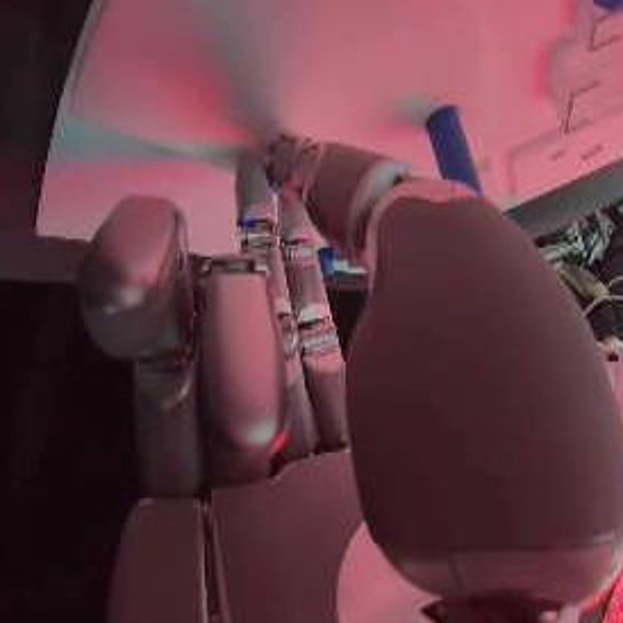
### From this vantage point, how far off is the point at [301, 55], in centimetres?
The camera is 8.5 cm from the point at [301, 55].

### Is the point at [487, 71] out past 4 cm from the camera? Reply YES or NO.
YES.

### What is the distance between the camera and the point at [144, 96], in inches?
Looks like 3.2 in.

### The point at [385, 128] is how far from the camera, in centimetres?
Close to 12.8 cm.

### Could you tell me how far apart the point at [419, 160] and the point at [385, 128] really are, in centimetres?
Straight line: 4.4 cm.

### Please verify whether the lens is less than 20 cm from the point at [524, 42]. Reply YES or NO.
YES.

